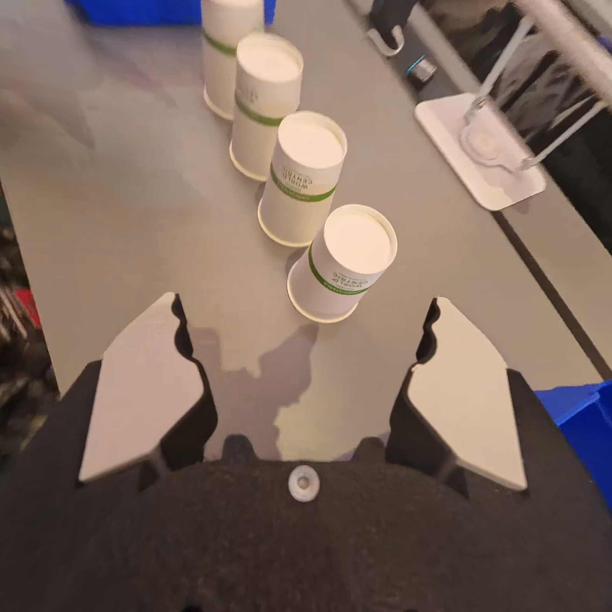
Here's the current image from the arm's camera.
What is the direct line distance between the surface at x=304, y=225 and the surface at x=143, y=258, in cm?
17.6

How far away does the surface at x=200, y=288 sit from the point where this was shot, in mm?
277

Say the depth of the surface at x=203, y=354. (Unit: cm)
25.9

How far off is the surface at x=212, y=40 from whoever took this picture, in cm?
27.9

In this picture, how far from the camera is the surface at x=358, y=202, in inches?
14.0

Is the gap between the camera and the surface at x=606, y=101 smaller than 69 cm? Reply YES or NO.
YES

